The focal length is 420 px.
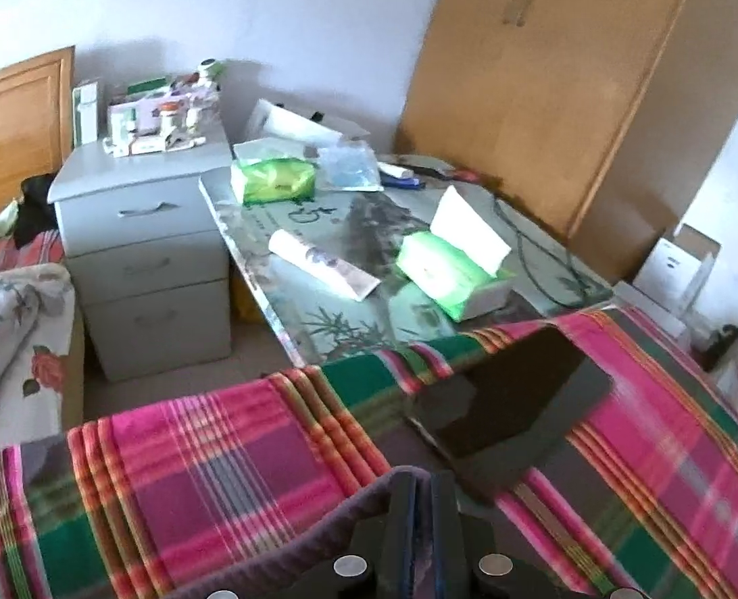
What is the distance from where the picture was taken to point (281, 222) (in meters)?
0.654

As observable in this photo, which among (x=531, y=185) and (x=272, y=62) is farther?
(x=272, y=62)

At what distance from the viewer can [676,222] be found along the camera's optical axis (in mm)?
1053

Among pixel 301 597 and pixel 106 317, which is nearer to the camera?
pixel 301 597

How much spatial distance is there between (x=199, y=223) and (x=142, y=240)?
136 mm

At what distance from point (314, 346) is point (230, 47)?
110.6 centimetres

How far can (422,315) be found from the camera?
52.7 cm

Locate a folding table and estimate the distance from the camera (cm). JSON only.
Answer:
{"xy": [322, 323], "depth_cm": 48.6}

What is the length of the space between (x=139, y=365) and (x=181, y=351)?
132 millimetres

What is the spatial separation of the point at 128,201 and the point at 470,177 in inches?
30.65

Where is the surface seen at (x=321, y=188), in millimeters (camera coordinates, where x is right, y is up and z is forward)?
(-93, 212, 769)

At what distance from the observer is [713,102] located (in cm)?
72.4

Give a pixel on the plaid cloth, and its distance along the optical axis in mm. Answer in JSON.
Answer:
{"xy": [194, 451], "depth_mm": 199}

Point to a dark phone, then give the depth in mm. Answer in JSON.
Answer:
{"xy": [511, 410], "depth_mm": 242}

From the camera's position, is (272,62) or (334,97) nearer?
(272,62)

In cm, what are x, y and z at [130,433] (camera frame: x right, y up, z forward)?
(-13.7, -6.7, 19.8)

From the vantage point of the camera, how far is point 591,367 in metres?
0.288

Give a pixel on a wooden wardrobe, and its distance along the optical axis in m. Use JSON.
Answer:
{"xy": [566, 80], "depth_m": 0.793}

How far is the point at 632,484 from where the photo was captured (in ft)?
0.717

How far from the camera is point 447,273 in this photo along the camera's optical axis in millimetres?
525

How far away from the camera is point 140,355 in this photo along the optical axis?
40.19 inches
